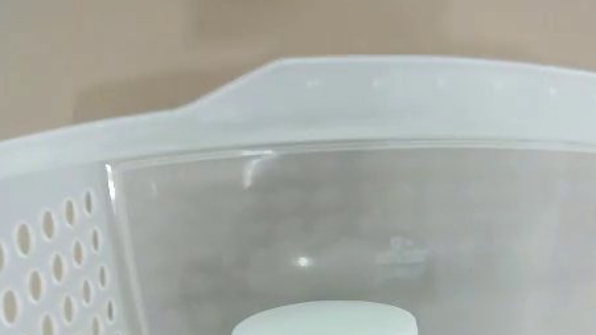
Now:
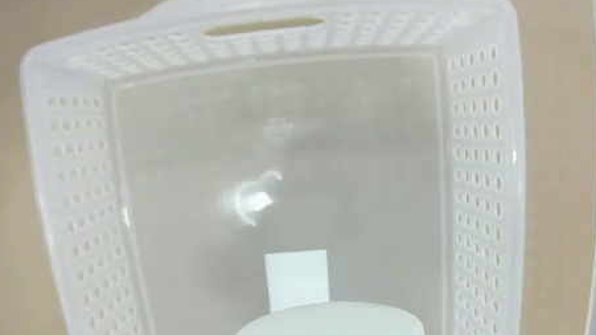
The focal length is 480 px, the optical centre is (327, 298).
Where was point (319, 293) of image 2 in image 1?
out of view
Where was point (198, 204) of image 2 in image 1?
out of view
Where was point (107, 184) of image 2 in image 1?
out of view
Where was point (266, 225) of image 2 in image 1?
out of view
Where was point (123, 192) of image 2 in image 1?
out of view
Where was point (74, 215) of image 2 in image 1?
out of view
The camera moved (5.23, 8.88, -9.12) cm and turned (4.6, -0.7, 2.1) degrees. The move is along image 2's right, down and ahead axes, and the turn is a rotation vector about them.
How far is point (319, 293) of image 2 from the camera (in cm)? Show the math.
Same point in image 1: out of view, so can't triangulate
Estimated depth ≈ 27.9 cm
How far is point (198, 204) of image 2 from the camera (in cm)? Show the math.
Same point in image 1: out of view, so can't triangulate
Estimated depth ≈ 25.7 cm
